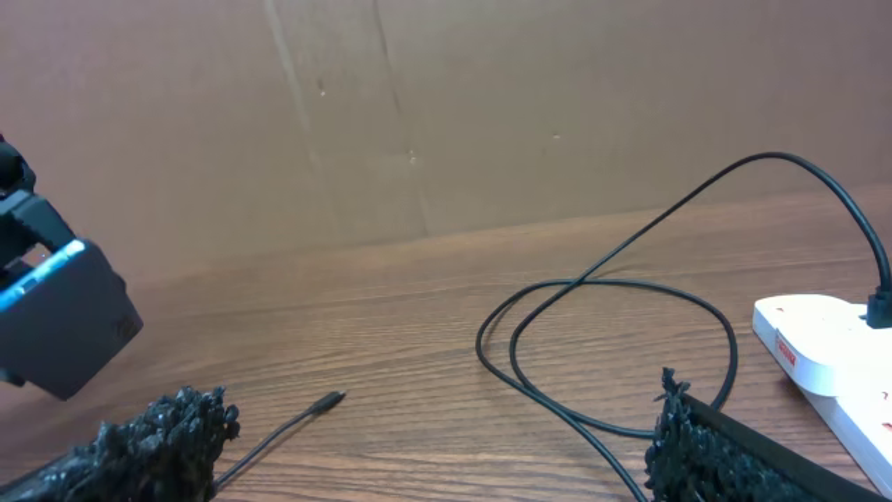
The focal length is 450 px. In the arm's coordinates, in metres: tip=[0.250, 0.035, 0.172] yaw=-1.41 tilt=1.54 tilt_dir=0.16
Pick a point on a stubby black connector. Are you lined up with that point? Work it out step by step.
Stubby black connector: pixel (881, 300)
Spot straight below the gripper: below the picture
Gap right in the picture ≈ 0.240 m
Gap up in the picture ≈ 0.158 m
Picture right, in the arm's axes = (cos(yaw), sin(yaw)) = (cos(-1.41), sin(-1.41)) = (0.160, -0.987)
Picture up, in the arm's axes = (-sin(yaw), cos(yaw)) = (0.987, 0.160)
Move = gap right * picture right + gap up * picture up = 0.240 * (0.160, -0.987) + 0.158 * (0.987, 0.160) = (0.194, -0.212) m
Target = tip + move = (0.250, 0.035) + (0.194, -0.212) = (0.444, -0.177) m
Length of the move = sqrt(0.194^2 + (-0.212)^2) = 0.287 m
Lined up (within 0.02 m)? 0.287 >= 0.02, so no
